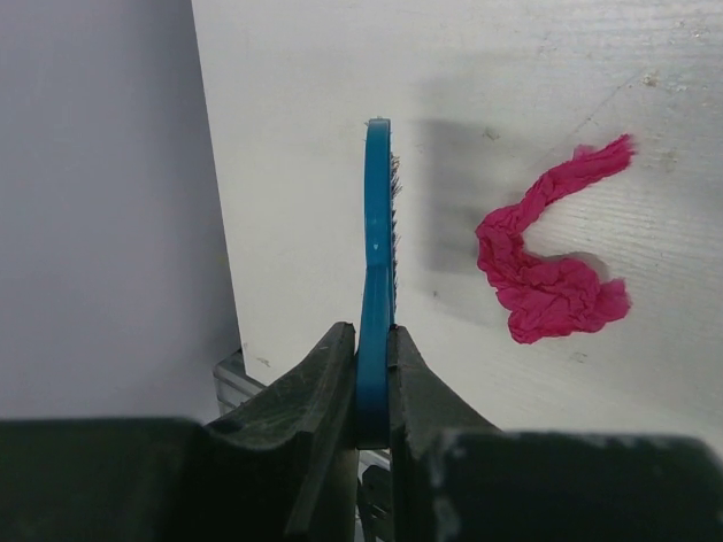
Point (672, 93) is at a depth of 18 centimetres.
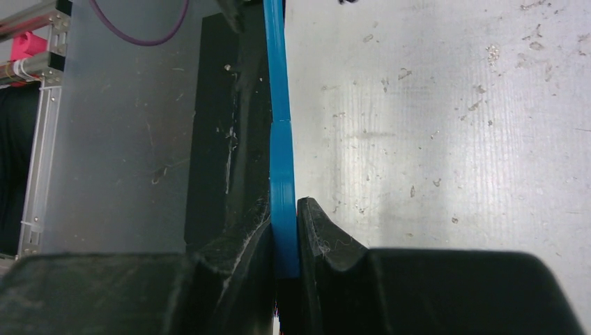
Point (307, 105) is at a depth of 36 centimetres.
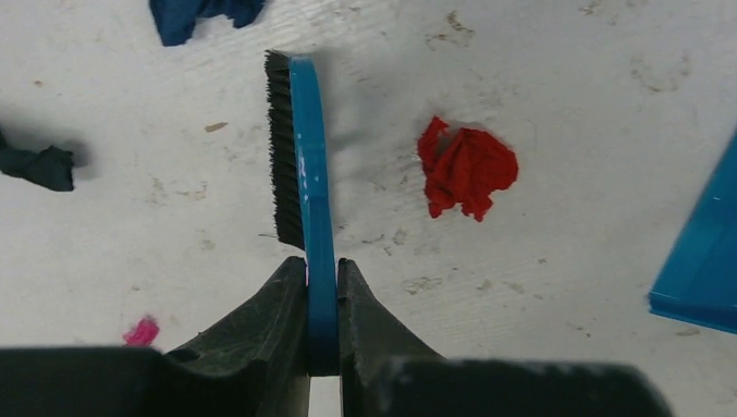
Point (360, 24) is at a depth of 21 centimetres.
